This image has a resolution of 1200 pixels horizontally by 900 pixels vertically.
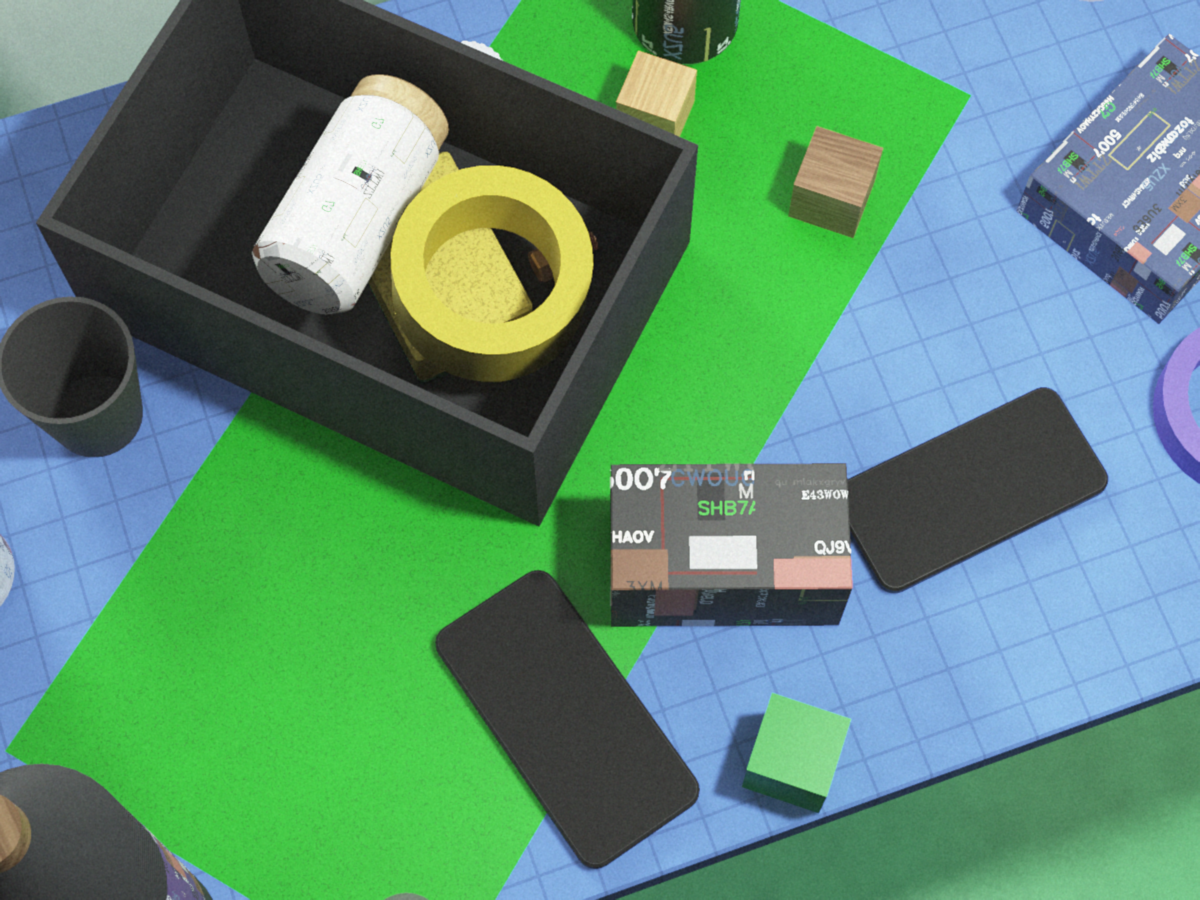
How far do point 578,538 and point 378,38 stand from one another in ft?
1.005

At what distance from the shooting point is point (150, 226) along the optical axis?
4.268 ft

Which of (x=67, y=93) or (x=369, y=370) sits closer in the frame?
(x=369, y=370)

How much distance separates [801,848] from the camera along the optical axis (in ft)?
6.569

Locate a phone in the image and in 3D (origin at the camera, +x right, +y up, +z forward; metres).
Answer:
[567,719], at (-0.018, -0.147, 1.189)

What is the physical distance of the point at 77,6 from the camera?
1.633 meters

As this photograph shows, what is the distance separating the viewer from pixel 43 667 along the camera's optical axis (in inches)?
47.59

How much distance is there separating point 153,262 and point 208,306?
0.147 meters

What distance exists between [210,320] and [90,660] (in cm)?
20.3

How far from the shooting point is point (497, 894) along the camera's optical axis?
1.164 metres

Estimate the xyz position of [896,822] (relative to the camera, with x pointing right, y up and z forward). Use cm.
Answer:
(27.4, -34.4, 201.1)

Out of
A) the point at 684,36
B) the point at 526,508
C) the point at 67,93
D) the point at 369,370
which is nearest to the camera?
the point at 369,370

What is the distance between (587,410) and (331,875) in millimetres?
290

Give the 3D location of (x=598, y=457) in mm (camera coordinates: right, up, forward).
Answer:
(-1, -4, 1252)

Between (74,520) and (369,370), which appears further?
(74,520)

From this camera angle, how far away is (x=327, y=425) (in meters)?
1.254

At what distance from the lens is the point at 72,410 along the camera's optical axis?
125.9 cm

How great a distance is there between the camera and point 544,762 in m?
1.181
